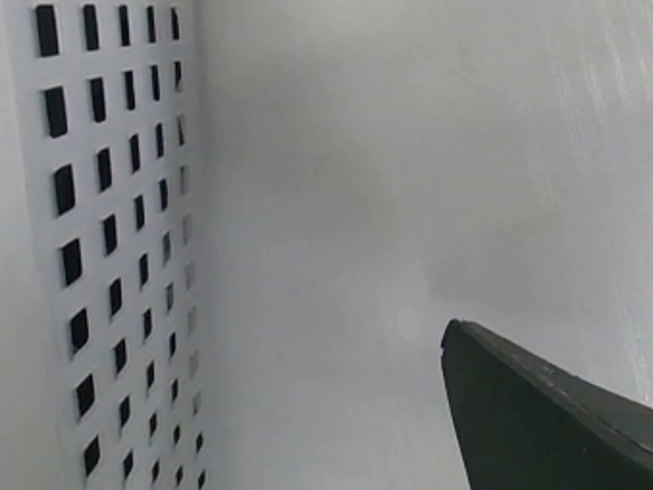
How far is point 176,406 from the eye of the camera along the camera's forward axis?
15.6cm

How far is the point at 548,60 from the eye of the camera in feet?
0.478

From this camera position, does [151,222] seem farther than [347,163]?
No

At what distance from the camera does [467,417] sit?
0.140 metres

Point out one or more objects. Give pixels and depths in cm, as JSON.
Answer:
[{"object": "basket", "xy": [87, 259], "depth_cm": 10.5}]

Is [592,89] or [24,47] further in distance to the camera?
[592,89]

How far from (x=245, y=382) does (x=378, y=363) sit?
36 millimetres

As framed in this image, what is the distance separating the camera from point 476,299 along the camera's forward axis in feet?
0.535

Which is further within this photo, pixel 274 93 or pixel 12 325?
pixel 274 93

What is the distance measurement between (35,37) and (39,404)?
4.5 centimetres

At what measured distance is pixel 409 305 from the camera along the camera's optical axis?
16.9cm

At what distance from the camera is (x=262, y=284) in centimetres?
18.1

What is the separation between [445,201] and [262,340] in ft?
0.189

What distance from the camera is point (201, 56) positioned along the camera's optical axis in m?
0.171

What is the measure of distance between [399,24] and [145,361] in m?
0.082

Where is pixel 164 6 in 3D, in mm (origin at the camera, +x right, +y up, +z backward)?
(-31, 45, -142)

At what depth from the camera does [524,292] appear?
0.522 ft

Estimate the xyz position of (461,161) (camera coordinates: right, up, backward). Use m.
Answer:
(0.027, 0.017, -0.156)
